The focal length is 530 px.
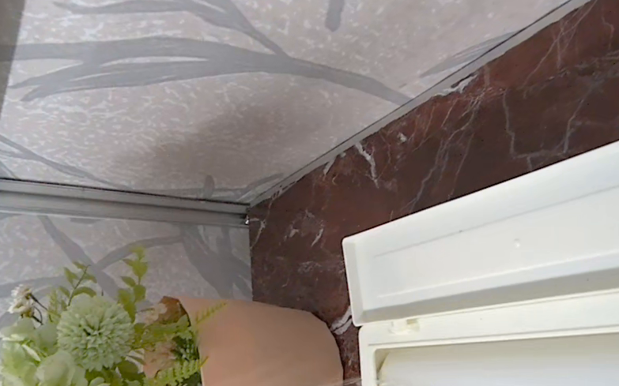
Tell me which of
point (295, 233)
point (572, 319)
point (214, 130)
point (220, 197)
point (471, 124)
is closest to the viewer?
point (572, 319)

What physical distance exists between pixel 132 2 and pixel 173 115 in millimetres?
180

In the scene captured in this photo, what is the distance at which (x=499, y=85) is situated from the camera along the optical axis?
46.4 cm

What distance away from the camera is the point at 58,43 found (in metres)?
0.46

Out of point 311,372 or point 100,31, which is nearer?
point 100,31

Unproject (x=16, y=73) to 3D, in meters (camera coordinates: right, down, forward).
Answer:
(-0.260, -0.097, 0.489)

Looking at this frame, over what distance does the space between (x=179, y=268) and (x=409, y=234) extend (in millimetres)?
492

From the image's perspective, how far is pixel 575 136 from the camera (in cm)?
40.0

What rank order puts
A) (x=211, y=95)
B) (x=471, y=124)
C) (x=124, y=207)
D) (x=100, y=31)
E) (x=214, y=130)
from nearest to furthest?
(x=100, y=31), (x=471, y=124), (x=211, y=95), (x=214, y=130), (x=124, y=207)

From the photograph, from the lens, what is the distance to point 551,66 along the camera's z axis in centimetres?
42.4

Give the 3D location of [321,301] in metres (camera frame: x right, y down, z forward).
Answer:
(0.014, 0.127, 0.650)

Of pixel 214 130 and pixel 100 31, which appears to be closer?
pixel 100 31

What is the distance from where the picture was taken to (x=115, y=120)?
58.7 centimetres

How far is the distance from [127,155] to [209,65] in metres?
0.22

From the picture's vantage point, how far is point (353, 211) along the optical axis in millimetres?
615

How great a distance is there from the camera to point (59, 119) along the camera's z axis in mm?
572

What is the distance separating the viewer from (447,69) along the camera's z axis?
51.2 centimetres

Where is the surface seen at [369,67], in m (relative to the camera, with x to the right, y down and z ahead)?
(0.057, -0.109, 0.523)

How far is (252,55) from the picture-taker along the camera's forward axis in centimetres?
49.3

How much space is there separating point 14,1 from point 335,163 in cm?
36.3

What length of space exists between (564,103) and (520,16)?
0.289 ft

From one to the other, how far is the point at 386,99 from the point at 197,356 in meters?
0.31
